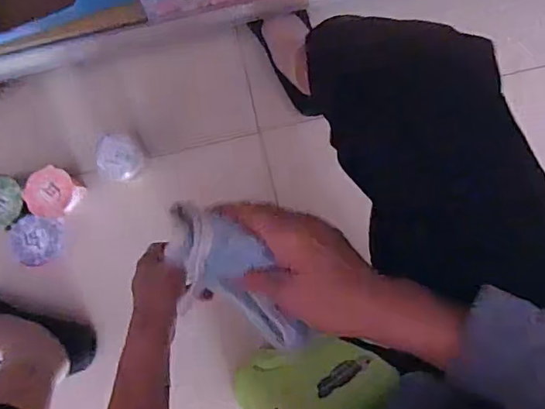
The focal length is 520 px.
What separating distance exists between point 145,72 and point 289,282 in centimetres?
48.9

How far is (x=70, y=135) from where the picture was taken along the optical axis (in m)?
0.76

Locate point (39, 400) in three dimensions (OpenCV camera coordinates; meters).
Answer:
(-0.276, 0.225, 0.602)

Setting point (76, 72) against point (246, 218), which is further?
point (76, 72)

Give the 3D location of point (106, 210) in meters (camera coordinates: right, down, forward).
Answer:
(-0.253, 0.006, 0.756)

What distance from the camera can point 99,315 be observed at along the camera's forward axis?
29.86 inches

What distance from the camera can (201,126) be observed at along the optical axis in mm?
771

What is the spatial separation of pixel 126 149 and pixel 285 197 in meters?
0.24

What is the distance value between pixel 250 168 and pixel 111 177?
0.21 m

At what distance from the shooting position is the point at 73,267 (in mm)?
752

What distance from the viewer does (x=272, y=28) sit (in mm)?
725

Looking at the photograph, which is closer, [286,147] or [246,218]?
[246,218]

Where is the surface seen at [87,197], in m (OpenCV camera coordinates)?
(-0.279, -0.014, 0.745)

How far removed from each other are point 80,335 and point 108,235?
149mm

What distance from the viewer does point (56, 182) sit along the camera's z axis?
27.07 inches

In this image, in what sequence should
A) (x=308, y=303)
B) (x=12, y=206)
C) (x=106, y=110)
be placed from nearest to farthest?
(x=308, y=303), (x=12, y=206), (x=106, y=110)

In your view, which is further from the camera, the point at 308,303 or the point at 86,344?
the point at 86,344

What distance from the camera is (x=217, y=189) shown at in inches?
30.47

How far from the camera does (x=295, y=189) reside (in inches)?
29.85

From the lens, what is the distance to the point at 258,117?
76.3cm

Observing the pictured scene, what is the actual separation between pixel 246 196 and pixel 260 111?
0.13m

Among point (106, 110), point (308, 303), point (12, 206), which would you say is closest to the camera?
point (308, 303)

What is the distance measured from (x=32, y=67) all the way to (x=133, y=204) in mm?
249
